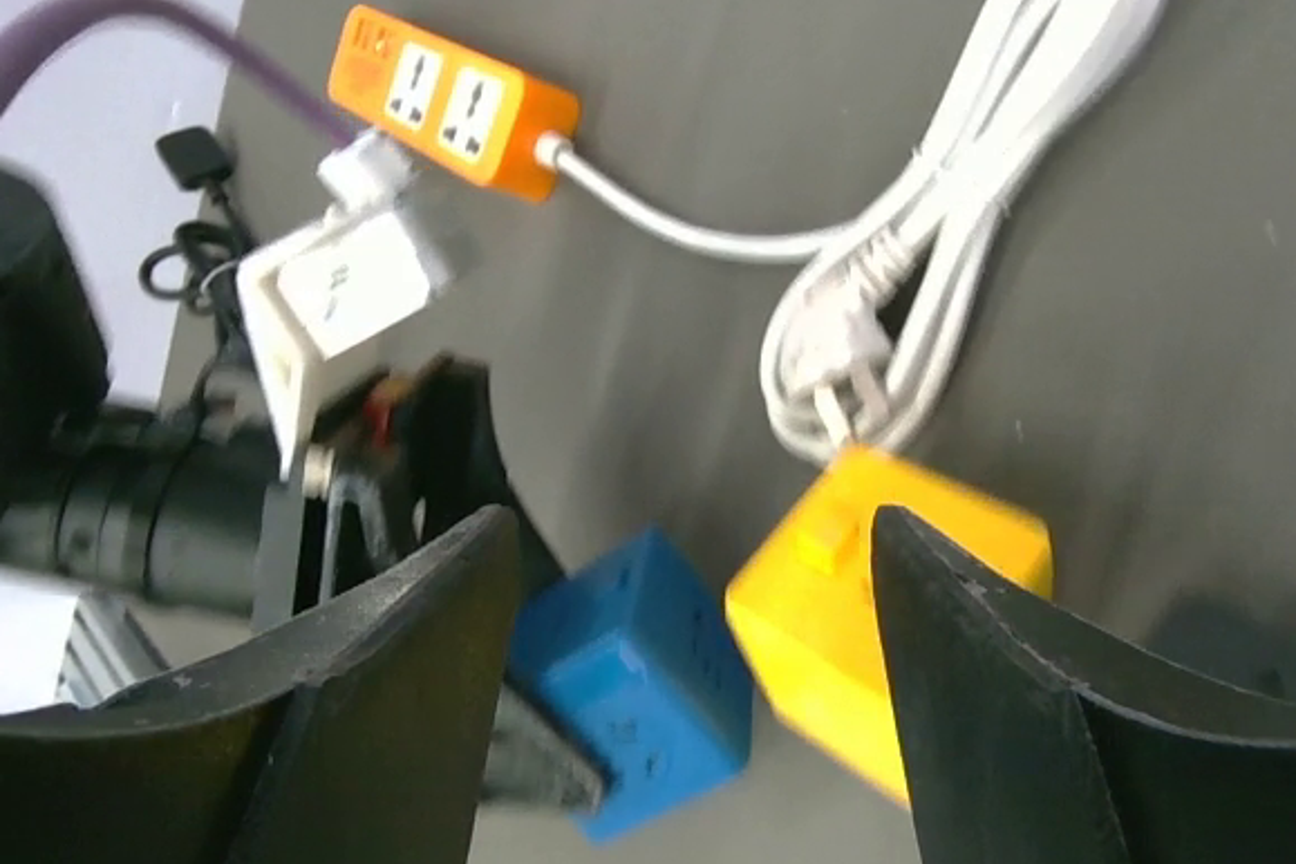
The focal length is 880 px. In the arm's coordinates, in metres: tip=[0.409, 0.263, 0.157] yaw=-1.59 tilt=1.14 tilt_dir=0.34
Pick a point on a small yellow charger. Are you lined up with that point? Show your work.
Small yellow charger: at (797, 600)
Going straight down, the gripper lands at: (981, 530)
Error right in the image: about -0.020 m
Error up in the image: about -0.016 m
Image right, in the arm's axes = (cos(yaw), sin(yaw)) = (cos(-1.59), sin(-1.59)) = (-0.019, -1.000)
Image up, in the arm's axes = (-sin(yaw), cos(yaw)) = (1.000, -0.019)
Move = error right * image right + error up * image up = -0.020 * (-0.019, -1.000) + (-0.016) * (1.000, -0.019) = (-0.016, 0.020) m
Target = tip + move = (0.409, 0.263) + (-0.016, 0.020) = (0.393, 0.283) m
Length of the move = sqrt((-0.016)^2 + 0.020^2) = 0.026 m
Lined up (within 0.02 m)? 0.026 >= 0.02, so no
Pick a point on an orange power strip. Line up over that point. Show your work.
Orange power strip: at (464, 108)
Going straight down, the gripper lands at: (981, 530)
Error right in the image: about -0.202 m
Error up in the image: about 0.178 m
Image right, in the arm's axes = (cos(yaw), sin(yaw)) = (cos(-1.59), sin(-1.59)) = (-0.019, -1.000)
Image up, in the arm's axes = (-sin(yaw), cos(yaw)) = (1.000, -0.019)
Move = error right * image right + error up * image up = -0.202 * (-0.019, -1.000) + 0.178 * (1.000, -0.019) = (0.182, 0.199) m
Target = tip + move = (0.409, 0.263) + (0.182, 0.199) = (0.591, 0.462) m
Length of the move = sqrt(0.182^2 + 0.199^2) = 0.270 m
Lined up already (within 0.02 m)? 0.270 >= 0.02, so no
